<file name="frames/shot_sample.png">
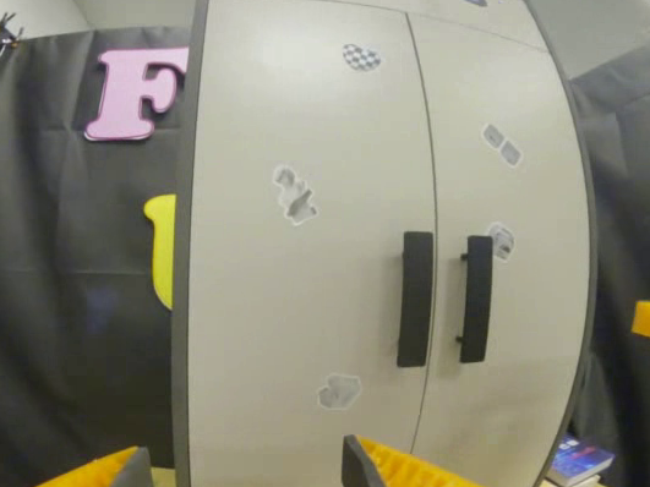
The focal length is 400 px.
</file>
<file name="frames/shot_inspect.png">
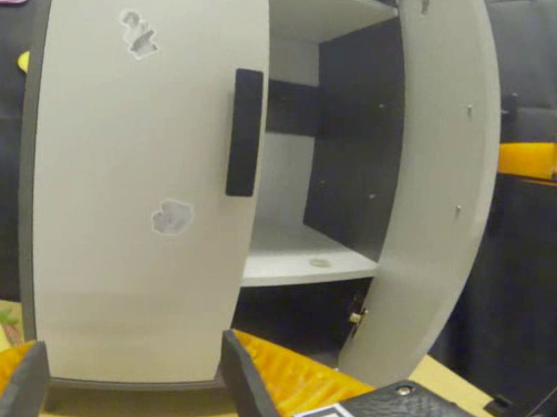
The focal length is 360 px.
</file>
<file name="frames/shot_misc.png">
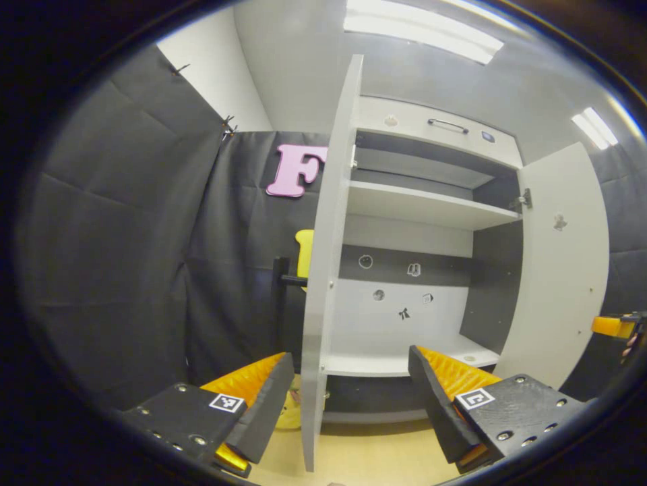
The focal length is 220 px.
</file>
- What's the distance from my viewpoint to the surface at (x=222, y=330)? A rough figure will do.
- 75 centimeters
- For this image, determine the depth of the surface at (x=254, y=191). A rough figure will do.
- 84 centimeters
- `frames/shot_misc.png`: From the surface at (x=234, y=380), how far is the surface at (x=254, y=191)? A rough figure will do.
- 85 centimeters
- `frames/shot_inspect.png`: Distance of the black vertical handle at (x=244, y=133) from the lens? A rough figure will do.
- 36 centimeters
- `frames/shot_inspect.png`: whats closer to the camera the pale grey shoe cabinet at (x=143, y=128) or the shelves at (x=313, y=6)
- the pale grey shoe cabinet
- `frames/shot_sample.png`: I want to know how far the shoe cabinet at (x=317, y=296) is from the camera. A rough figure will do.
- 40 centimeters
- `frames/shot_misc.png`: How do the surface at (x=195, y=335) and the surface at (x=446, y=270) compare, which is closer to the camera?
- the surface at (x=446, y=270)
